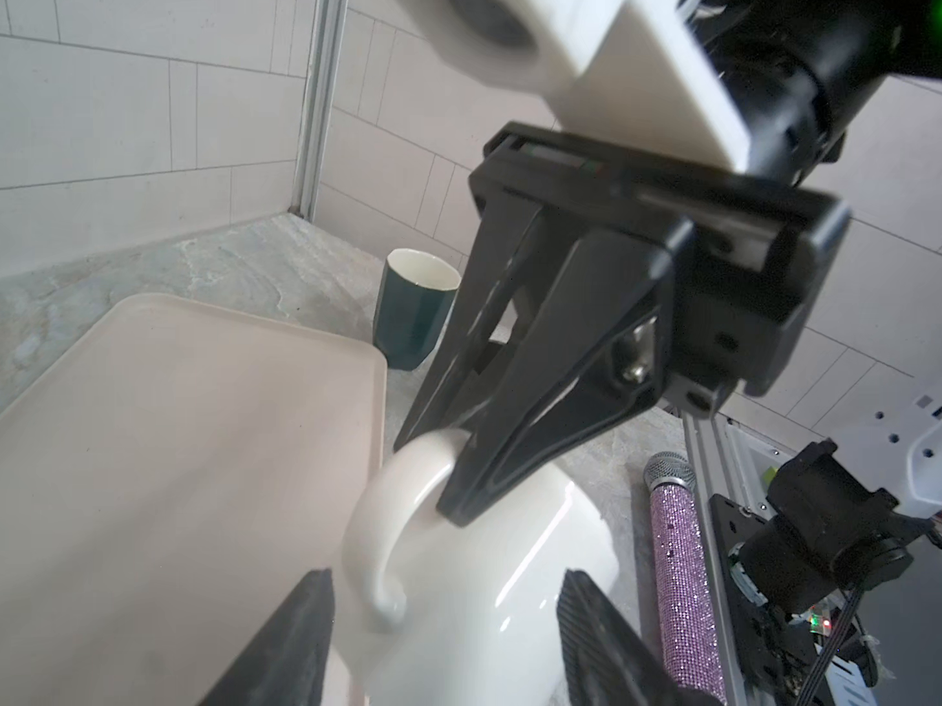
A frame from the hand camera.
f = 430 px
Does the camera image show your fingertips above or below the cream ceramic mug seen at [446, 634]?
Above.
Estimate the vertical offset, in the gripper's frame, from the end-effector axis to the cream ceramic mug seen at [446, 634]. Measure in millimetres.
Down 32 millimetres.
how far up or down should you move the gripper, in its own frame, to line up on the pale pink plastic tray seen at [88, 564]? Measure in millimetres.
Down 139 millimetres.
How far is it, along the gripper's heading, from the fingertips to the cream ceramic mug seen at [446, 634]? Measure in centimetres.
0.9 centimetres.
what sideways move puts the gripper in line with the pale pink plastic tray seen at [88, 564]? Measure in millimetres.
Left 212 millimetres.
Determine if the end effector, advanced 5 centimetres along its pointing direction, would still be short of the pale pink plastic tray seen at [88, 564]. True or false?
True.
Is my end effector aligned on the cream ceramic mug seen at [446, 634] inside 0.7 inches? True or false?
False.
